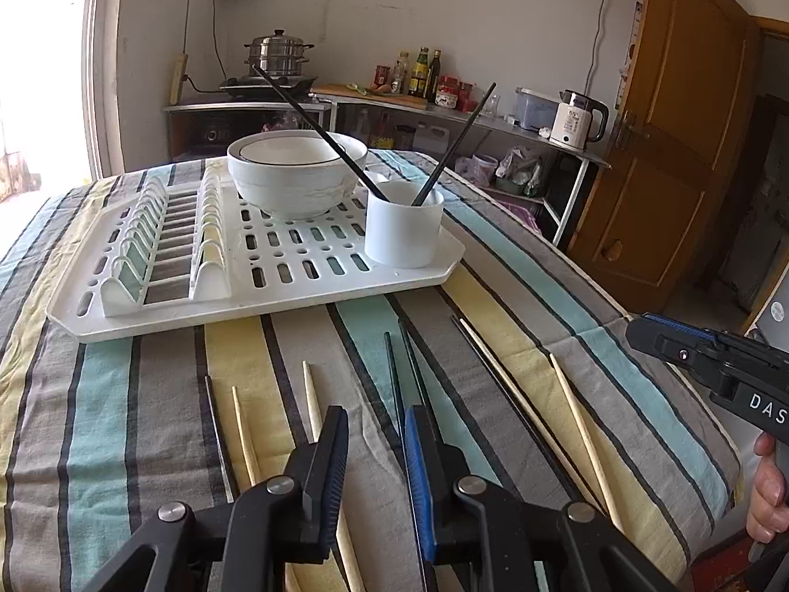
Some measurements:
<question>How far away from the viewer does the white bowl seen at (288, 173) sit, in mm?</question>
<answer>about 305 mm</answer>
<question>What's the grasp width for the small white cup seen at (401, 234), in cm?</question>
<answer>about 6.4 cm</answer>
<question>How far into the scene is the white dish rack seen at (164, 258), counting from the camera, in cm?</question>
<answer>about 29.7 cm</answer>
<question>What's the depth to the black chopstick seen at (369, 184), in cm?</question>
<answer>about 29.6 cm</answer>
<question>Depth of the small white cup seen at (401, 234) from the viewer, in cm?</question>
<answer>about 29.7 cm</answer>
